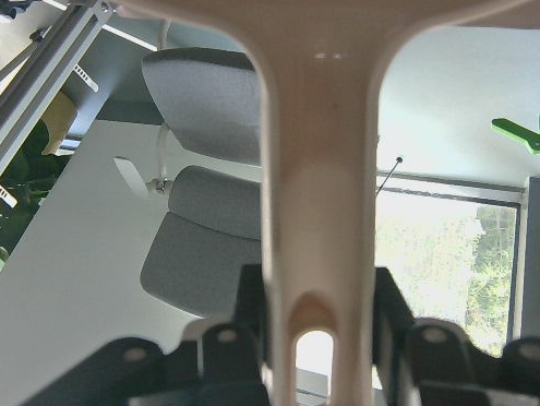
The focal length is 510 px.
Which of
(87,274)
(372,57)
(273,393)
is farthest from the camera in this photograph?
(87,274)

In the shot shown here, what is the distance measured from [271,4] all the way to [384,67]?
0.103ft

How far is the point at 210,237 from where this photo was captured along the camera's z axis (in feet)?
4.639

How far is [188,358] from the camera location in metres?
0.106

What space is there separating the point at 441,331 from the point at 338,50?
6.7cm

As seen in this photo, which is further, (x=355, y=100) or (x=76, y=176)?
(x=76, y=176)

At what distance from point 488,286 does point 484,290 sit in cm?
2.1

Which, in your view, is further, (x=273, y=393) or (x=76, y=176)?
(x=76, y=176)

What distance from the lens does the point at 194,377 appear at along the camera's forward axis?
102mm

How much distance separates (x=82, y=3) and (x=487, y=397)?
68.9cm

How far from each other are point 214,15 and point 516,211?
2.092 meters

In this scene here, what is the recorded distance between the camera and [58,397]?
8.8cm

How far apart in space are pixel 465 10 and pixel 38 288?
1995 mm

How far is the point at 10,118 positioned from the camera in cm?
58.1

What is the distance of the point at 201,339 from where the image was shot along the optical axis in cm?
10.5

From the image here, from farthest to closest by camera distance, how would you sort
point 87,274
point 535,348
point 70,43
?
point 87,274 > point 70,43 > point 535,348

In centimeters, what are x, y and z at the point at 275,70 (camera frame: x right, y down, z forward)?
(0.1, -3.2, 12.0)

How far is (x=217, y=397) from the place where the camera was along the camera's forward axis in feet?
0.283

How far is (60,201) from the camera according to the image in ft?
6.674

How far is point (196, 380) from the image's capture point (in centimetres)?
10.2

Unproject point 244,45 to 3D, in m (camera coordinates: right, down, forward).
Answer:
(-0.006, -0.038, 0.121)

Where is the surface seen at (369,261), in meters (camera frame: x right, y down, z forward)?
(0.025, 0.015, 0.129)

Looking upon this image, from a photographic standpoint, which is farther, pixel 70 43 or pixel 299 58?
pixel 70 43
